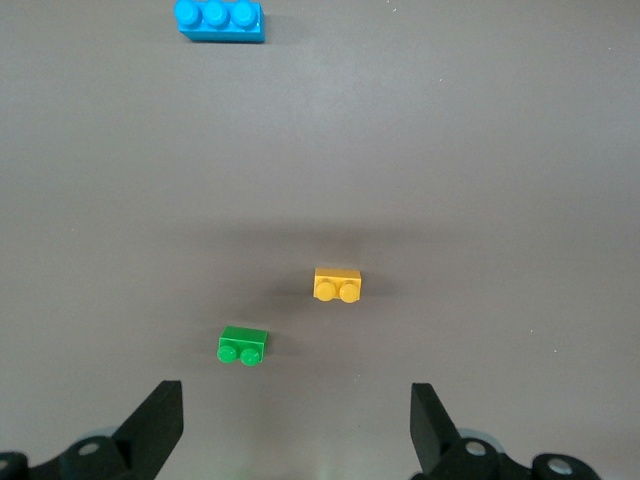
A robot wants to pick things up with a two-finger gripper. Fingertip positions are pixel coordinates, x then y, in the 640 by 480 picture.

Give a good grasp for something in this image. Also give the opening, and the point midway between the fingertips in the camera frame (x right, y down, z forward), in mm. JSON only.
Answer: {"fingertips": [[219, 323], [265, 360]], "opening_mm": 86, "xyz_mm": [-115, 141, 556]}

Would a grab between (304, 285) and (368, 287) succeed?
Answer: Yes

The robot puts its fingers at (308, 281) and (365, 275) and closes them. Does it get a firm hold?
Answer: Yes

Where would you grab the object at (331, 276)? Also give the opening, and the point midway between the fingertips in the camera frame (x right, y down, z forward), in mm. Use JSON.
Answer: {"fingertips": [[335, 300], [338, 266]], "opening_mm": 49, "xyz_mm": [19, 54, 533]}

